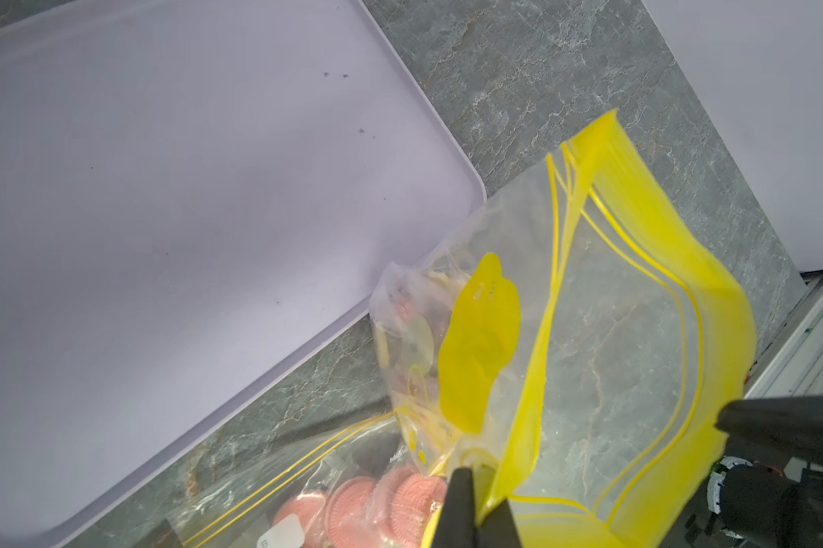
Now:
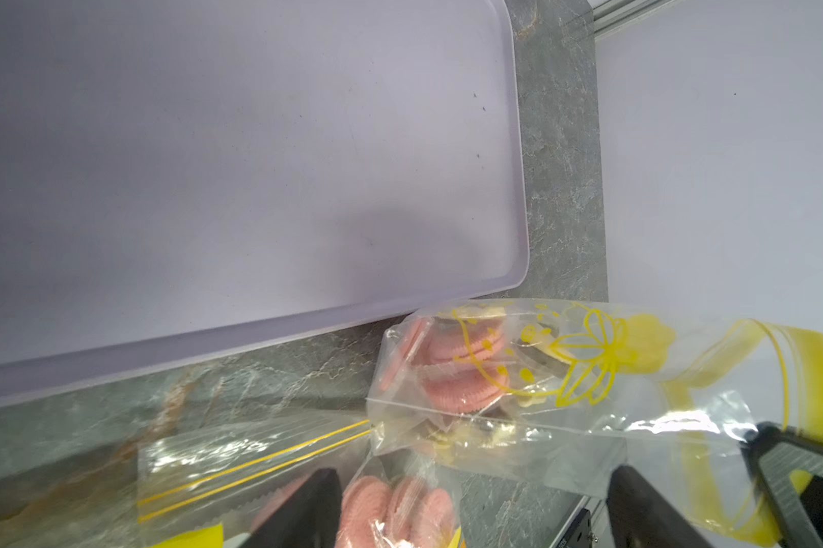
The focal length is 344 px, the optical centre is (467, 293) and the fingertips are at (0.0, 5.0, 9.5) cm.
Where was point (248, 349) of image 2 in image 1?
[215, 429]
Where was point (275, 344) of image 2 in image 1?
[233, 416]
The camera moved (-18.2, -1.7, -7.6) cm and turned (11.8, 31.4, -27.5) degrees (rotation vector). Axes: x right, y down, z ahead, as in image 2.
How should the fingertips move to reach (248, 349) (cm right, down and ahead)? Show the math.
In image 1: (215, 429)
Lens distortion: small
With the camera's turn undone = (215, 429) rotated by (-11.8, -31.4, 27.5) degrees = (-647, 335)
Parallax in x = -647 - 248 = -895 px
Pixels from centre = -647 - 467 = -1114 px
Depth = (focal length * move right - pixels from centre * move ahead) / parallax = (344 * (-18.2) - (-1114) * (-7.6)) / (-895) = (-6260.8 - 8466.4) / (-895) = -14727.2 / (-895) = 16.5 cm
Right of the camera ~ -10.6 cm
Down from the camera ~ 2.5 cm
Offset = (right, down, depth) - fingertips = (-10.6, 2.5, 16.5) - (0.0, 5.0, 9.5) = (-10.6, -2.5, 7.0) cm
Between the fingers? no
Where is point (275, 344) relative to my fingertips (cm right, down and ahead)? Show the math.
In image 1: (233, 416)
Lens distortion: small
With the camera's turn undone = (233, 416) rotated by (-11.8, -31.4, 27.5) degrees = (-509, 326)
Parallax in x = -509 - 275 = -784 px
Pixels from centre = -509 - 467 = -976 px
Depth = (focal length * move right - pixels from centre * move ahead) / parallax = (344 * (-18.2) - (-976) * (-7.6)) / (-784) = (-6260.8 - 7417.6) / (-784) = -13678.4 / (-784) = 17.4 cm
Right of the camera ~ -9.7 cm
Down from the camera ~ 2.4 cm
Offset = (right, down, depth) - fingertips = (-9.7, 2.4, 17.4) - (0.0, 5.0, 9.5) = (-9.7, -2.6, 7.9) cm
Between the fingers? no
